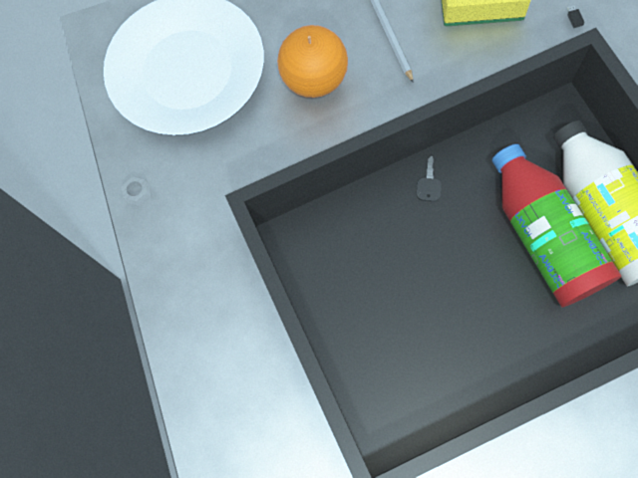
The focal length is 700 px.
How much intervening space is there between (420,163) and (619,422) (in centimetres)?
31.4

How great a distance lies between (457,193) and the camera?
0.719m

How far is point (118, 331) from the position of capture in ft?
5.022

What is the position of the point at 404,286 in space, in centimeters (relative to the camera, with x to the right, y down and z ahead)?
(8.5, 4.7, 69.2)

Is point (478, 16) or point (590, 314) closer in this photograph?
point (590, 314)

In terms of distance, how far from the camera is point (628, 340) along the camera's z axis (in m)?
0.661

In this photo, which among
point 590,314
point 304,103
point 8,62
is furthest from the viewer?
point 8,62

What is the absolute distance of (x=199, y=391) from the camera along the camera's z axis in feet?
2.221

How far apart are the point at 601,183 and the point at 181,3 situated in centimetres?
49.8

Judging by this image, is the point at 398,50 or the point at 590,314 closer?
the point at 590,314

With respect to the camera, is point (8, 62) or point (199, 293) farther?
point (8, 62)

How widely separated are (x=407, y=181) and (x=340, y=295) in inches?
5.50

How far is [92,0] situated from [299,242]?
155.5cm

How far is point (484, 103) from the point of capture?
2.288 feet

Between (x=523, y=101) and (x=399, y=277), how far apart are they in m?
0.234

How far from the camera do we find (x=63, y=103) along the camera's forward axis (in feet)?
6.137

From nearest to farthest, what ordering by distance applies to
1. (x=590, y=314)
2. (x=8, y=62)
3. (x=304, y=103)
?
(x=590, y=314)
(x=304, y=103)
(x=8, y=62)

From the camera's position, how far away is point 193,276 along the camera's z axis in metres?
0.714

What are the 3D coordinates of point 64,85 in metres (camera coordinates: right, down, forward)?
(-0.690, -0.417, 1.888)

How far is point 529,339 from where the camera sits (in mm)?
668

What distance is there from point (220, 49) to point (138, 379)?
972 mm

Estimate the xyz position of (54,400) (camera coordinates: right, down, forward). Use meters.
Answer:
(-0.407, 0.249, 1.071)

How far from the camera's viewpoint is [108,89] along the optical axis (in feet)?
2.520
